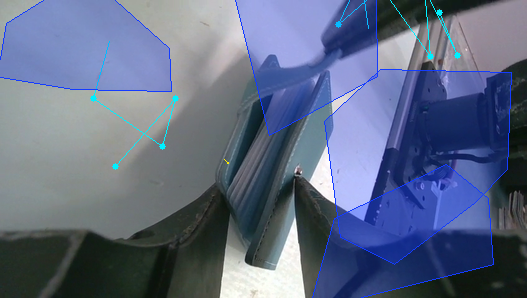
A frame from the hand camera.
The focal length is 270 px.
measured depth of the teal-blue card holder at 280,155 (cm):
12.8
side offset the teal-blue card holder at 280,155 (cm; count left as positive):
-0.9
